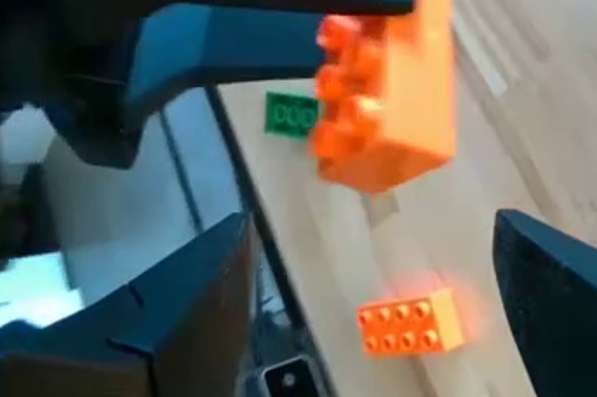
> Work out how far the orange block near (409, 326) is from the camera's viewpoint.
The orange block near (409, 326) sits about 33.3 cm away.
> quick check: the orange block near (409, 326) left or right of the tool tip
From what I can see, right.
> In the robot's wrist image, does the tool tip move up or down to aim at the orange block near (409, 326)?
That's a move down.
